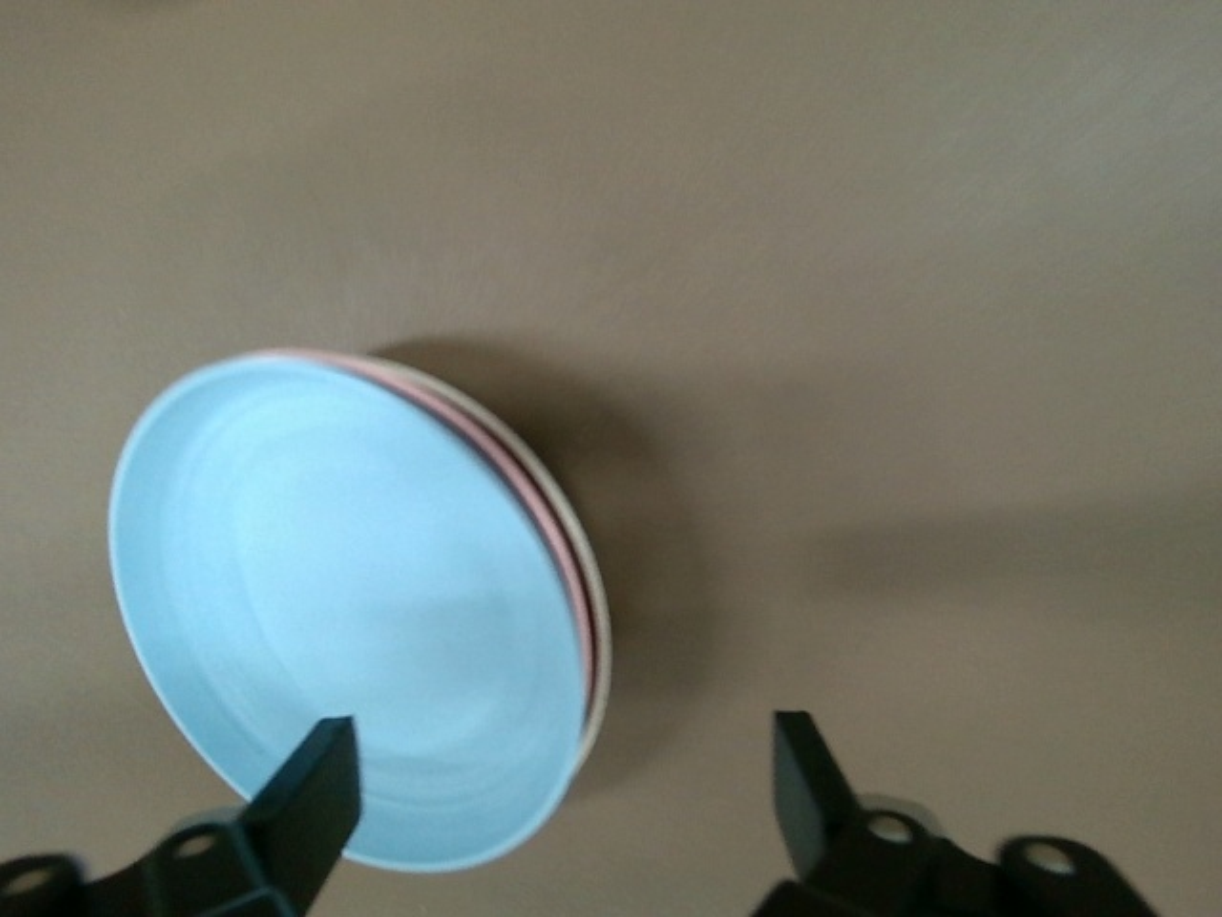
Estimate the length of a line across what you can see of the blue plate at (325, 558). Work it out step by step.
True span ≈ 18.6 cm
Edges: (147, 412), (548, 813)
Span in pixels = √((548 − 147)² + (813 − 412)²) = 567 px
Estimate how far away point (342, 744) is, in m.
0.141
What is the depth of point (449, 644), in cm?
27.8
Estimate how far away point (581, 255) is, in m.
0.259
